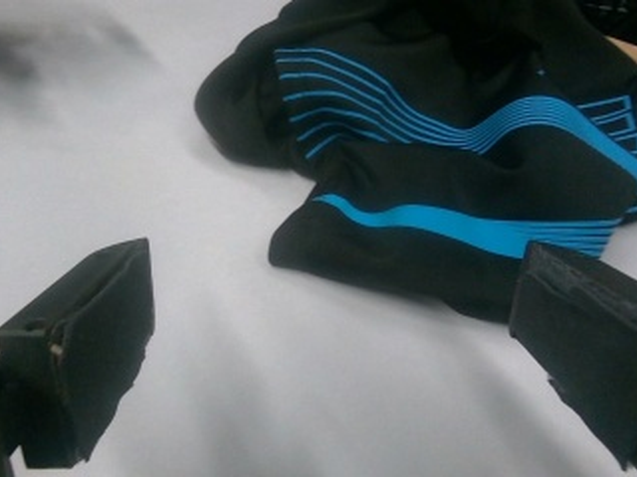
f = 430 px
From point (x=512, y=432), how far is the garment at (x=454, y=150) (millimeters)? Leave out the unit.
109
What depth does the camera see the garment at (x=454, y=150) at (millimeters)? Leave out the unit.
187
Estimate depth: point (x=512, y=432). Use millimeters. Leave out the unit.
145
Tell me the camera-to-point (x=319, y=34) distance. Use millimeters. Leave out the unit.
229
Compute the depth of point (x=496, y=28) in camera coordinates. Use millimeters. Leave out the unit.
227
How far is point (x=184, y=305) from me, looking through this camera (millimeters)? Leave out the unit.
173
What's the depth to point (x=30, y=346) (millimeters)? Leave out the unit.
58
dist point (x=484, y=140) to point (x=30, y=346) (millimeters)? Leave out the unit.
194
